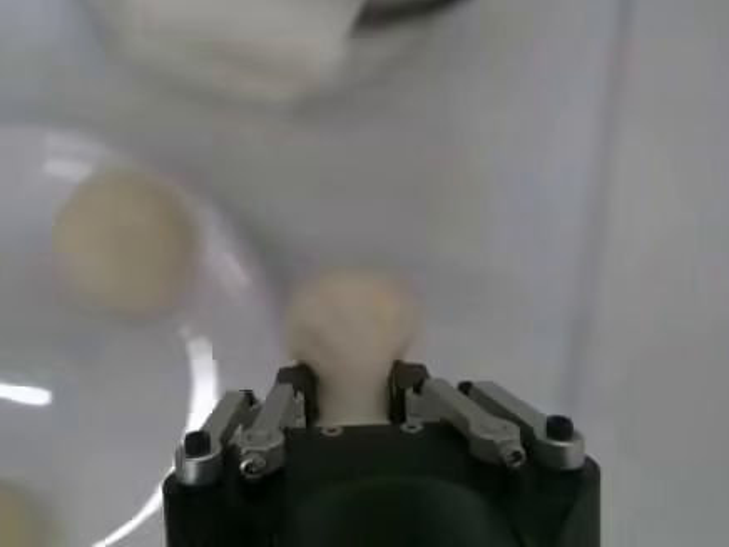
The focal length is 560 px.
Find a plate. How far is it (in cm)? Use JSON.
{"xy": [64, 393], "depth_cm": 35.6}
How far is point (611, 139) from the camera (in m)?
0.508
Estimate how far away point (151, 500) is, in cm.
36.8
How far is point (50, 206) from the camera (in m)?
0.355
